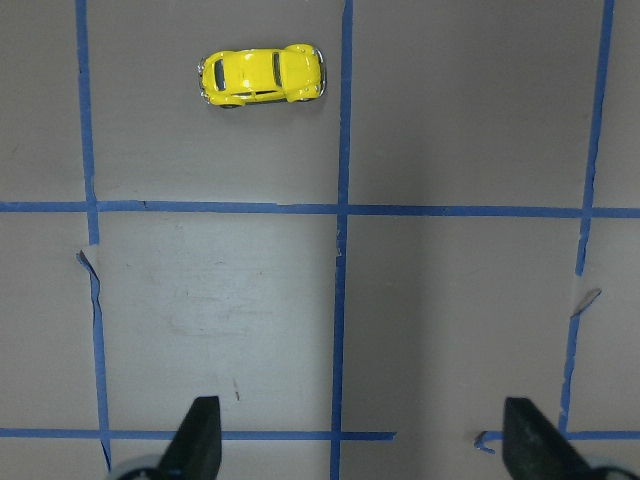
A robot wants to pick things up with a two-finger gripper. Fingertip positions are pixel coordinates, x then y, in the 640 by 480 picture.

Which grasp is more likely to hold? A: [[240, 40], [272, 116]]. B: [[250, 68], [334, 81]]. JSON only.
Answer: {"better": "A", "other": "finger_hits_object"}

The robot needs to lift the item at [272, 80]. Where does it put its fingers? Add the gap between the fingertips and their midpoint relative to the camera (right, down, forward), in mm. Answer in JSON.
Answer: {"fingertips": [[257, 41], [268, 114]], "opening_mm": 64, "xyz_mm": [-56, -147, 421]}

